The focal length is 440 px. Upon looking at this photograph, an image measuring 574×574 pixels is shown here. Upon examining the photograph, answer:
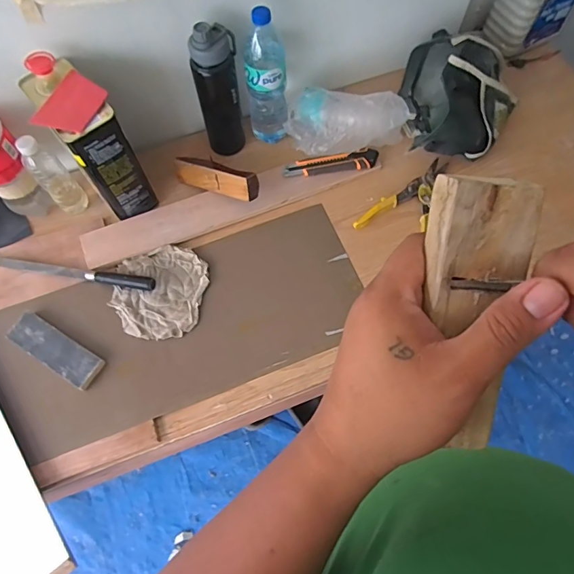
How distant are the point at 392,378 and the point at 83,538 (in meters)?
1.365

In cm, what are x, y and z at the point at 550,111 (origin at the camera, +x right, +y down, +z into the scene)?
(58.1, -38.6, 95.5)

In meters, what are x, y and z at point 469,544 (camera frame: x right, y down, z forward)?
(0.095, 0.134, 0.226)

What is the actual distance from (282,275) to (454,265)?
0.623m

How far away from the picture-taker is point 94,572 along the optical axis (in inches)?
47.82

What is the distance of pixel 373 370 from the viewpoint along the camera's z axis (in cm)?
20.8

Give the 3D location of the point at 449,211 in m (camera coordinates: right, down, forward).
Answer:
(0.079, -0.036, 0.210)

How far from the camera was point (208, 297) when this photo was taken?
813mm

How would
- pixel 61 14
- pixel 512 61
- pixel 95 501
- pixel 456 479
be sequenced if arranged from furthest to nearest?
pixel 95 501, pixel 512 61, pixel 61 14, pixel 456 479

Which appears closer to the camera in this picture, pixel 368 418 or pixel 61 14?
pixel 368 418

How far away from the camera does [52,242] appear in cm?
85.8

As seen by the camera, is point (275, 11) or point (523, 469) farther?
point (275, 11)

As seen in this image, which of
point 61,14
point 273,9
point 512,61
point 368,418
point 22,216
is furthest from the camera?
point 512,61

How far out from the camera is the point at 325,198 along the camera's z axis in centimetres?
88.8

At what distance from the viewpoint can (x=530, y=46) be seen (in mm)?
999

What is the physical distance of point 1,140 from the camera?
2.361 feet

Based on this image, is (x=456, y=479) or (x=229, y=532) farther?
(x=456, y=479)

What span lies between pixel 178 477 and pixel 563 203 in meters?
1.215

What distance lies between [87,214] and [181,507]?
877 mm

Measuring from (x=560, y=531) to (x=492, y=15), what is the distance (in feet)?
3.691

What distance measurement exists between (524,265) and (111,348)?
70.9 cm

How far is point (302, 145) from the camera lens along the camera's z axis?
873mm

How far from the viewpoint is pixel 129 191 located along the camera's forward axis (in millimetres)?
808
